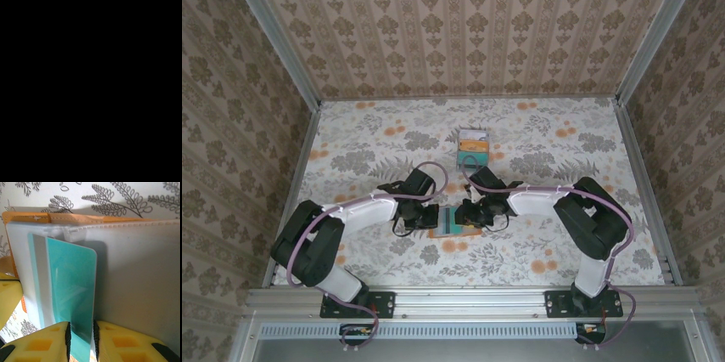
Input: Guess how far the teal card at pixel 68,283 is from the lens. Roughly is fine. Say it as you would aloud.
Output: Nine centimetres
Input: Compute the depth of the spot at pixel 119,288 in camera coordinates. Roughly is fine. Say it as you would aloud.
Output: Seven centimetres
Input: What depth would a depth sensor at the camera report for the spot at pixel 35,235? Roughly is fine. Say it as you would aloud.
Output: Nine centimetres
Input: I need to know if the spot at pixel 175,346 is closer than 12 centimetres to the camera.
Output: Yes
Input: what is distance of the spot at pixel 146,346 to the camera
Roughly is fine. Say it as you would aloud.
Output: Six centimetres
Input: So how far is the teal card at pixel 68,283 from the spot at pixel 35,235? Roughly is fine. Say it as you would aloud.
Output: Four centimetres
Input: What distance is the spot at pixel 8,272 from the camera at? Roughly is fine. Say it as you would aloud.
Output: Fourteen centimetres
